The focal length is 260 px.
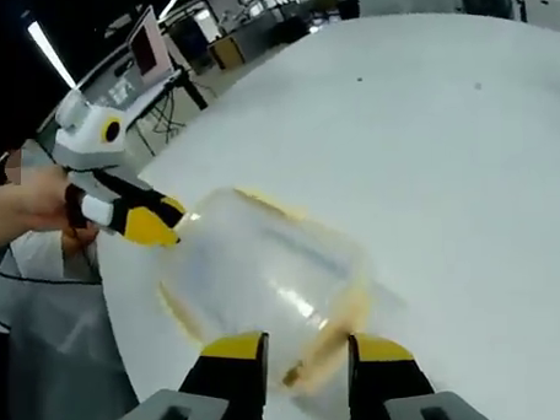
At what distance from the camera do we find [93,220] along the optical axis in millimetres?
186

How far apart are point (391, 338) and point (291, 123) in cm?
35.4

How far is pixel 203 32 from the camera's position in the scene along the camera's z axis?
4512 millimetres

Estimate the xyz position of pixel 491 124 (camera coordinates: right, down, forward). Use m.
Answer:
(0.248, -0.107, 0.222)

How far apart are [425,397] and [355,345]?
4.4 cm

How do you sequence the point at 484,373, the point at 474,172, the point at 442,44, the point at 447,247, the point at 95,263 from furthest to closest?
the point at 95,263
the point at 442,44
the point at 474,172
the point at 447,247
the point at 484,373

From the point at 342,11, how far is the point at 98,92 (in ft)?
15.658

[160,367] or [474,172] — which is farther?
[160,367]

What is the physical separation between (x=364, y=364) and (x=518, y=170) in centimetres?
24.6

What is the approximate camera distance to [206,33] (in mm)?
4564

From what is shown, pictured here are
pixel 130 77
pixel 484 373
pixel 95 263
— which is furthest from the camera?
pixel 130 77

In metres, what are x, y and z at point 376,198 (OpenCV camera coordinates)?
(0.093, -0.012, 0.241)

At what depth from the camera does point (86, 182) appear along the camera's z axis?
196mm

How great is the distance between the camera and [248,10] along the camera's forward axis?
4.075 meters

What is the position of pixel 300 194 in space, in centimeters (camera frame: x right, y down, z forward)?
(2.3, -1.7, 29.5)

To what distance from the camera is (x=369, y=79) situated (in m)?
0.407

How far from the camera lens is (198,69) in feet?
16.272

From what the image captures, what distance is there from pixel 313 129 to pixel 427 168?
18.7 cm

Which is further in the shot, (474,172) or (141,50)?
(141,50)

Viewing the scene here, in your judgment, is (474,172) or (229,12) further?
(229,12)

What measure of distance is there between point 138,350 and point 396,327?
30.3 centimetres

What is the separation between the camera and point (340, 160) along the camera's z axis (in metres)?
0.299

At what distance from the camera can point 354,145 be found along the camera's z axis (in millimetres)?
306
